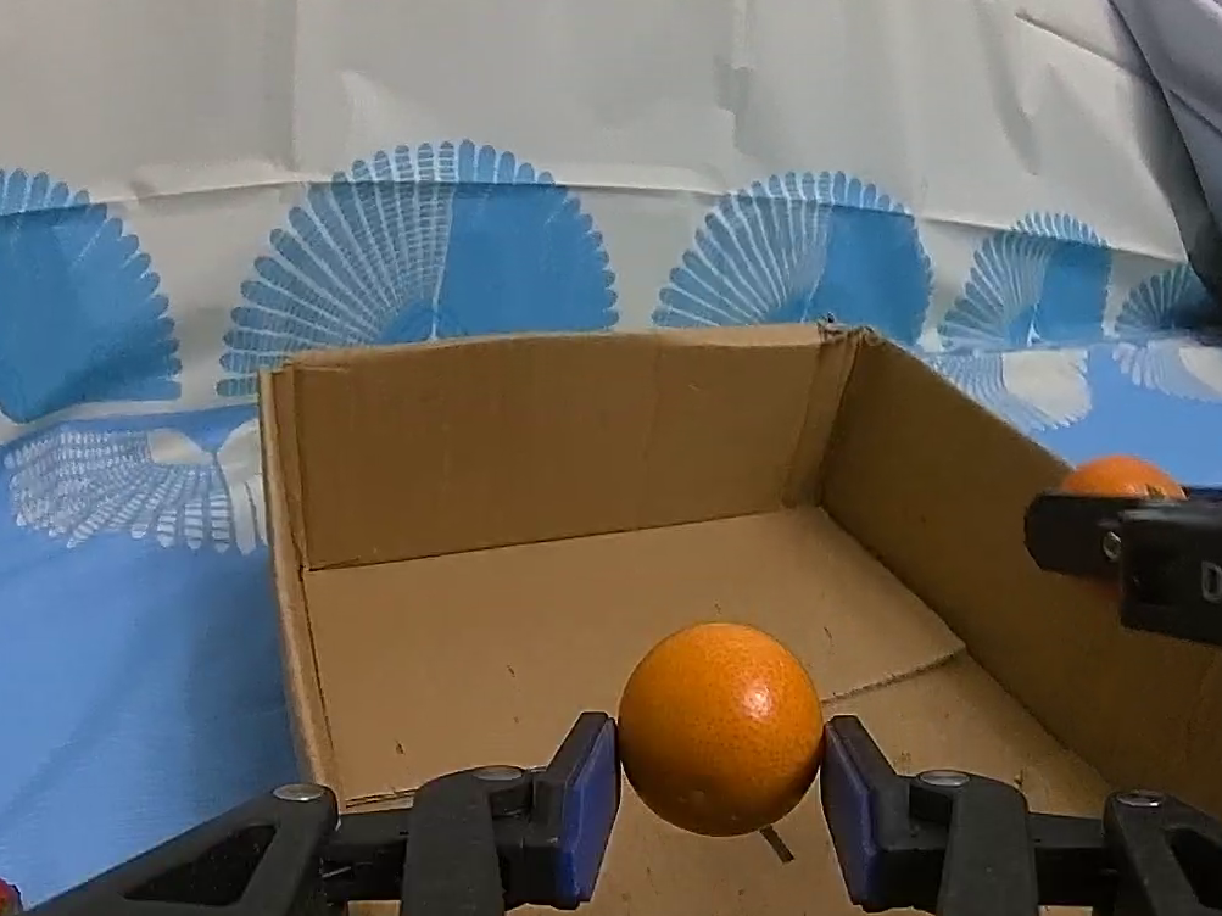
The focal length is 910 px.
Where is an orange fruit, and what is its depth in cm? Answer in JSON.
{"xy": [720, 727], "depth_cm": 14.2}
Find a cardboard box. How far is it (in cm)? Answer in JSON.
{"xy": [490, 519], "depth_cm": 40.3}
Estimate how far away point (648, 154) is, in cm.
60.4
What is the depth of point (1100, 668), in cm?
33.6
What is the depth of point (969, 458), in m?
0.393
